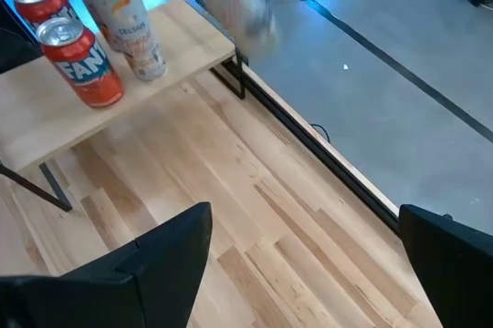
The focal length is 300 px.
Annotating this image, I draw a line starting at the silver can seen at x=124, y=16 and ending at the gripper. Does it head right or left?
right
If the silver can seen at x=124, y=16 were slid sideways to the farther side edge of the photo, which edge would it reach, right or left?
right
Seen from the camera, to align the gripper with the lid seen at x=58, y=31, should I move the lid seen at x=58, y=31 right or left?
right
